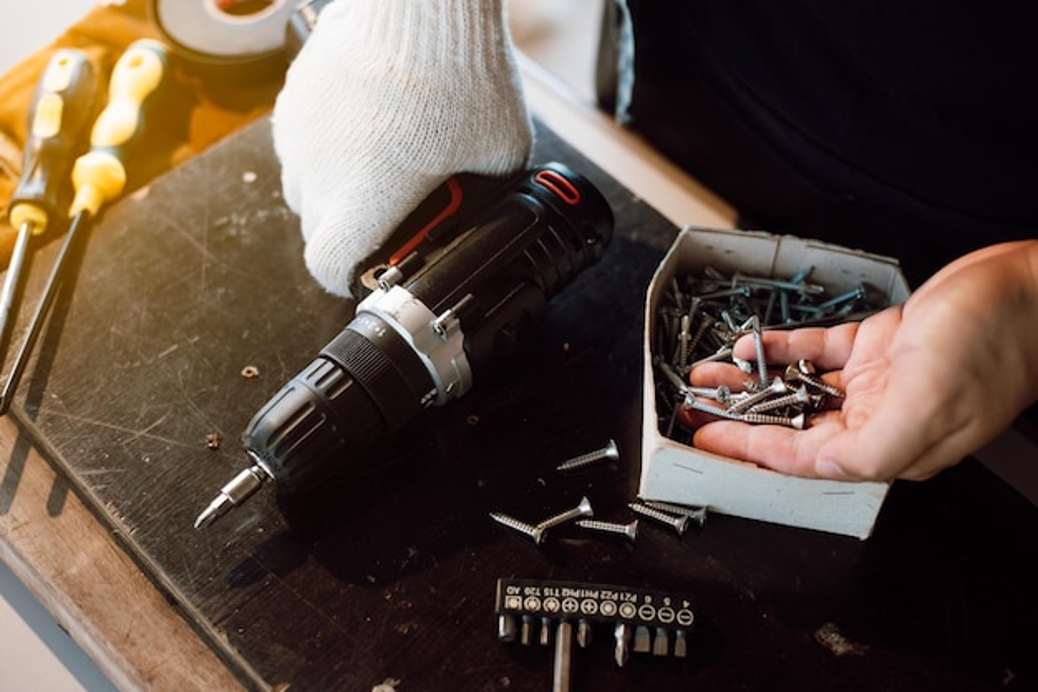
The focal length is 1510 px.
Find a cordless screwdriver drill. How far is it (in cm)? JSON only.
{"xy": [425, 329], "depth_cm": 66.6}
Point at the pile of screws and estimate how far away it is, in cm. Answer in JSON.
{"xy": [735, 317], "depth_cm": 71.6}
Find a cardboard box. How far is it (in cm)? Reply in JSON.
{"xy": [742, 477], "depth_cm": 65.1}
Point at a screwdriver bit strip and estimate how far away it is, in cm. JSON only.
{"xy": [597, 611], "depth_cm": 64.9}
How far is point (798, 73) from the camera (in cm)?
74.9
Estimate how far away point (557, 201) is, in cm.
71.3
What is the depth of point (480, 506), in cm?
69.4
